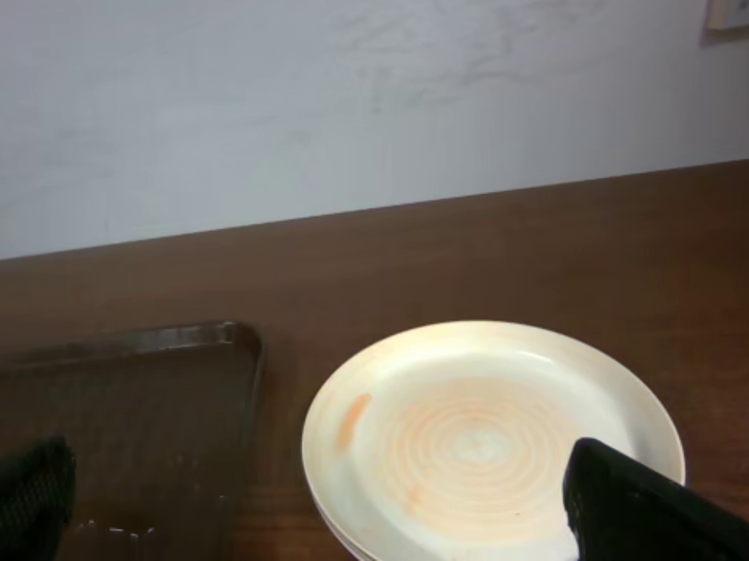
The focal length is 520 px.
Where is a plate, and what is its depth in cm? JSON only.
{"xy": [450, 417], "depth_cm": 30.5}
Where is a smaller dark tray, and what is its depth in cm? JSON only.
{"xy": [147, 393], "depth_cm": 38.9}
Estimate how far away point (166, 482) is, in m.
0.312
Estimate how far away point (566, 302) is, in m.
0.397
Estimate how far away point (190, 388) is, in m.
0.386
